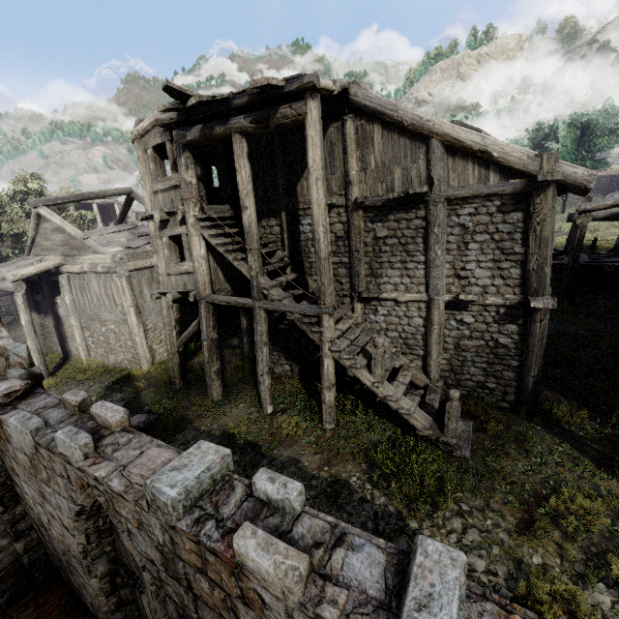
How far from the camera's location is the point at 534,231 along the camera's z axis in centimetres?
761

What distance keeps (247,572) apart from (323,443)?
670cm

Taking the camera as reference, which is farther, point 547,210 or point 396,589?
point 547,210

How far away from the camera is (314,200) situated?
7.83m

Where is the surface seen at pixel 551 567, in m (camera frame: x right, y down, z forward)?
(4.28, 4.55, 5.47)

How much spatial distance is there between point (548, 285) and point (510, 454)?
432cm

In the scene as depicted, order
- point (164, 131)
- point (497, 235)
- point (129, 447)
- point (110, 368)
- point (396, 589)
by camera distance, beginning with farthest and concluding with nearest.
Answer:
point (110, 368)
point (164, 131)
point (497, 235)
point (129, 447)
point (396, 589)

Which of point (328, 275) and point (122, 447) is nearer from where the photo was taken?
point (122, 447)

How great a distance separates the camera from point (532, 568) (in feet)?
17.6

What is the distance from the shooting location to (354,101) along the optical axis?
8.65 metres

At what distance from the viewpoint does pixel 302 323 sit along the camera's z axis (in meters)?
9.08

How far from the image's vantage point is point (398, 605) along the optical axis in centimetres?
225

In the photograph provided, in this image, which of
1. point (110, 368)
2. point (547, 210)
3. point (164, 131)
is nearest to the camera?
point (547, 210)

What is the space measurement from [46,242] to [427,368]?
1927 centimetres

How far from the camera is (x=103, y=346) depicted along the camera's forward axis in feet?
53.7

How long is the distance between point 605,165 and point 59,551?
4570cm

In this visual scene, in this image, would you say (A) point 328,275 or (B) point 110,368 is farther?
(B) point 110,368

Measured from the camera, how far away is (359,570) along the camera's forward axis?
249 centimetres

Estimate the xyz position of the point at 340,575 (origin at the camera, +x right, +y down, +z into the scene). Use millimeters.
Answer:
(250, 2119, 2461)

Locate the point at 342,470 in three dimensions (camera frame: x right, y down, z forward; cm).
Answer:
(87, 419, 805)

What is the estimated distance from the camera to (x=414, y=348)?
9.96 meters

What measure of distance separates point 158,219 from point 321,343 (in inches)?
272

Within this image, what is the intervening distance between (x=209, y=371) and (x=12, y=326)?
24.5 meters
